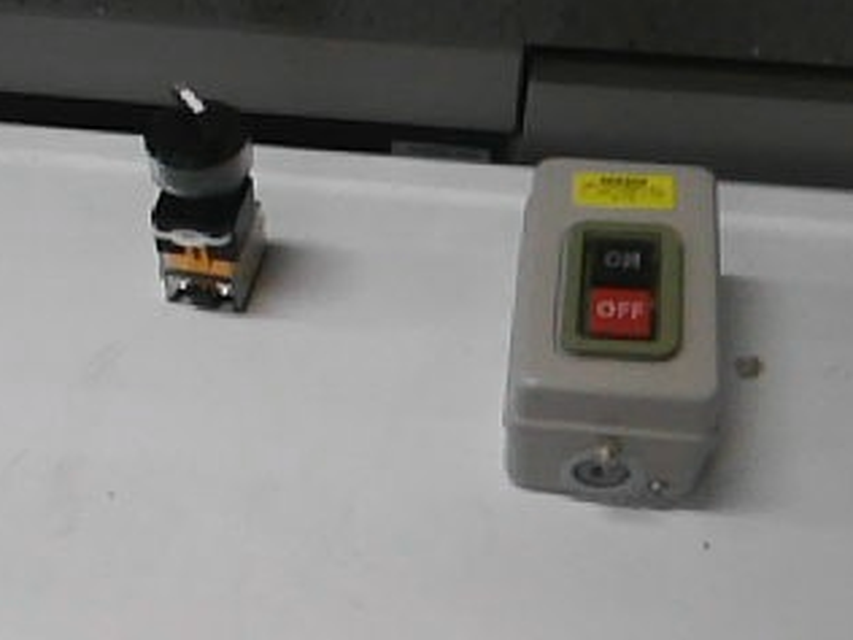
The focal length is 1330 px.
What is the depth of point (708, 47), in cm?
43.9
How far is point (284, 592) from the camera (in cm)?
39.2
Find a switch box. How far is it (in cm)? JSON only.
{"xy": [616, 333], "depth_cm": 37.7}
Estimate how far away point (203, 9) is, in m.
0.471
